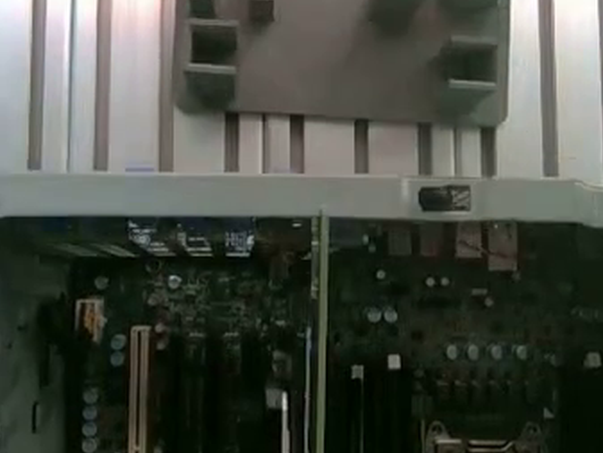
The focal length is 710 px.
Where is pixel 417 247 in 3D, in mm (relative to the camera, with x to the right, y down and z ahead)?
(66, 13, 407)

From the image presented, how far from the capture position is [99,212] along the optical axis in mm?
255

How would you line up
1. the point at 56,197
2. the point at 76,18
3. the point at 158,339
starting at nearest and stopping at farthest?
the point at 56,197 < the point at 158,339 < the point at 76,18

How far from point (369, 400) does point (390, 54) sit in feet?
0.687

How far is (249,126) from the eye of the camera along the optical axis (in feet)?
1.436

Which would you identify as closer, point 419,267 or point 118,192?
point 118,192

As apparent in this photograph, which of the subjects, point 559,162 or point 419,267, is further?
point 559,162

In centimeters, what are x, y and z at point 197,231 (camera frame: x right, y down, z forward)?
(-4.4, 0.2, 30.0)

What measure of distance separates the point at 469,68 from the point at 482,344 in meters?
0.162

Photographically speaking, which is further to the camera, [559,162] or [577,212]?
[559,162]

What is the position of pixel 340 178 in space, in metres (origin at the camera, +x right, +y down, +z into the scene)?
(0.014, -0.018, 0.265)

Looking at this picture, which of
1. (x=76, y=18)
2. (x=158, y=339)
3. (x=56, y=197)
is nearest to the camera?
(x=56, y=197)

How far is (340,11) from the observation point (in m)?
0.445

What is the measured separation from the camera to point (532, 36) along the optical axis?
0.461 metres

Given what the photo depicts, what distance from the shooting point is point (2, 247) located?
0.282 m

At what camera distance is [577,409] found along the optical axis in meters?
0.416

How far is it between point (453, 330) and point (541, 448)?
8.4 centimetres

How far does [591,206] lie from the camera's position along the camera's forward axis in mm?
284

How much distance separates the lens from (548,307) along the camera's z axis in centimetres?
42.2

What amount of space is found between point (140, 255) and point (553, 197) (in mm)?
215

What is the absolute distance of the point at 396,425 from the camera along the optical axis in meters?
0.403

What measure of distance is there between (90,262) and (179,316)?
5.9cm

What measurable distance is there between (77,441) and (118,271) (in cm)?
9.7
